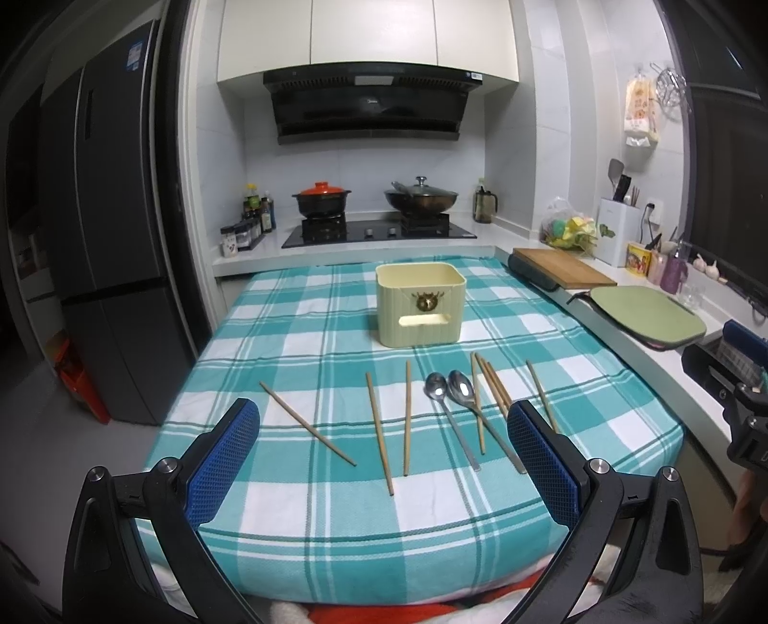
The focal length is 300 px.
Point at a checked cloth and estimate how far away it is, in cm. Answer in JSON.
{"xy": [305, 525], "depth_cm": 25.3}
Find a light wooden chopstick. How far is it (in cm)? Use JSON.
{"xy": [406, 451], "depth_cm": 34.6}
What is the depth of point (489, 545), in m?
0.224
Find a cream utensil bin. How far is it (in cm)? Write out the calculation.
Location: (420, 297)
Edge pixels: (377, 306), (464, 303)
Size in pixels = sqrt((464 - 377)**2 + (306 - 303)**2) = 87 px
True size ~ 15.9 cm
Depth = focal length * true size / size in pixels = 300 * 15.9 / 87 = 54.8 cm
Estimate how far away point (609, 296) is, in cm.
57.6
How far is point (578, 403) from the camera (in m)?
0.394
